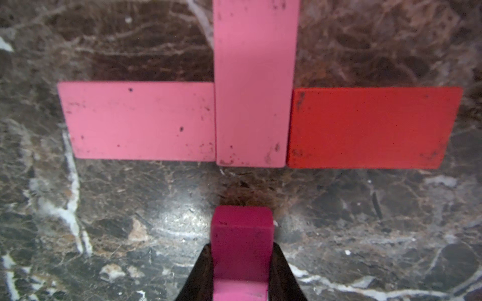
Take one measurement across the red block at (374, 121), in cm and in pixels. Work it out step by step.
True size ≈ 2.9 cm
Edge pixels: (374, 88), (374, 168)
Size in the image = 168 − 88 = 80 px
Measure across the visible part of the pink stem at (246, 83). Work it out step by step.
True size ≈ 2.9 cm
Edge pixels: (214, 83), (293, 83)
Size in the image = 293 − 214 = 79 px
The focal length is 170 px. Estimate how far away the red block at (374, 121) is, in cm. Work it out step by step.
Distance = focal length × true size ÷ size in the image = 170 × 2.9 ÷ 80 = 6.2 cm
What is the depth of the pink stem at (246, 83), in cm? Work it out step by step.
Distance = focal length × true size ÷ size in the image = 170 × 2.9 ÷ 79 = 6.2 cm
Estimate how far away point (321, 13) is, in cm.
6.8
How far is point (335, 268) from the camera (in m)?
0.10
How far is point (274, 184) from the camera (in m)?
0.09
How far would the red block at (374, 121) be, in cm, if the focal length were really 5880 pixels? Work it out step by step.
Distance = focal length × true size ÷ size in the image = 5880 × 2.9 ÷ 80 = 213.2 cm
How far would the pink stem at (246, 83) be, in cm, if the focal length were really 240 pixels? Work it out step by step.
Distance = focal length × true size ÷ size in the image = 240 × 2.9 ÷ 79 = 8.8 cm
